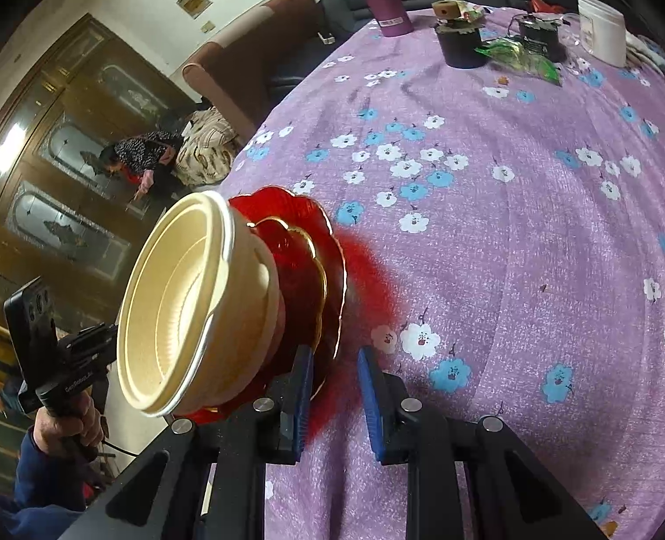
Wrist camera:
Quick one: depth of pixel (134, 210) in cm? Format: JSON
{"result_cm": 226.0}
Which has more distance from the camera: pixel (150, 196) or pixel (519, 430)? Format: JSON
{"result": "pixel (150, 196)"}
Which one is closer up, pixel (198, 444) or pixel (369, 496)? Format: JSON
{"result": "pixel (198, 444)"}
